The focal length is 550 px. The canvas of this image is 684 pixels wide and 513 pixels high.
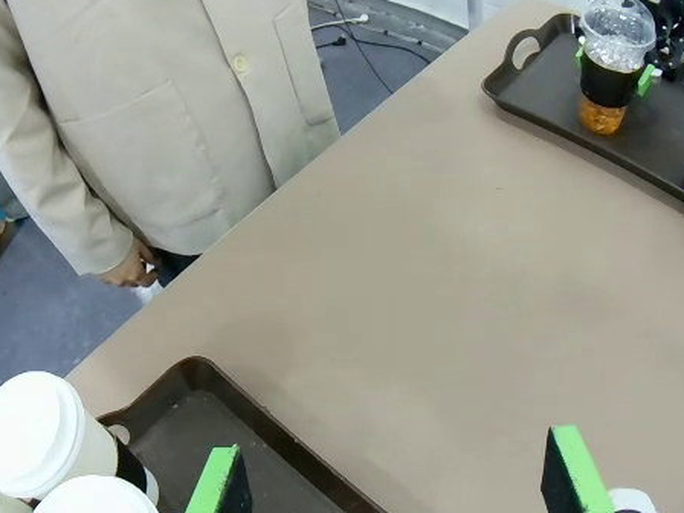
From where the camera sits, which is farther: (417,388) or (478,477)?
(417,388)

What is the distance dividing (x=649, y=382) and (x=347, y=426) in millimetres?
287

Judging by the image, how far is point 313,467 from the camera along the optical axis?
0.43 meters

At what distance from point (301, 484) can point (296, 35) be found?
1.623 ft

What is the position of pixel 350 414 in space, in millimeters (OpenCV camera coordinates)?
(8, 139, 476)

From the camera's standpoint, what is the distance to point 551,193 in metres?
0.60

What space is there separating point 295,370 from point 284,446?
0.263ft

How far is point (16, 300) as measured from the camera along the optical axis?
171.8cm

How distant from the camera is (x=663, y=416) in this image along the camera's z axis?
0.43m

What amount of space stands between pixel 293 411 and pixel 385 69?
206.3 cm

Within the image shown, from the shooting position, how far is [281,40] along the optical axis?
0.61 meters

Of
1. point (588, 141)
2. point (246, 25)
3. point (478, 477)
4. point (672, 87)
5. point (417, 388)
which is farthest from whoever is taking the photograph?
point (672, 87)

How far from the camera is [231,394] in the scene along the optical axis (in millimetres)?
481

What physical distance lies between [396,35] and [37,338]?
79.22 inches

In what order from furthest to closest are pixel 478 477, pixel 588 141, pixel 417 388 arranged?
1. pixel 588 141
2. pixel 417 388
3. pixel 478 477

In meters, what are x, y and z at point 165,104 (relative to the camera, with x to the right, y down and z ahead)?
(-0.184, -0.162, 0.550)

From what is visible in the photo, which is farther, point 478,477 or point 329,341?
point 329,341

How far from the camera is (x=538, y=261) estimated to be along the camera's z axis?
550 mm

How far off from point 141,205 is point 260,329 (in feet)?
0.75

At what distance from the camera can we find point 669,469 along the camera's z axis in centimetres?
40.6

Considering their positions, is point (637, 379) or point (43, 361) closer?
point (637, 379)

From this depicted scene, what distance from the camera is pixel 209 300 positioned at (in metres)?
0.56

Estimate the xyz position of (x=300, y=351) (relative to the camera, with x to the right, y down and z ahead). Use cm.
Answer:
(-4.0, 9.0, 51.9)
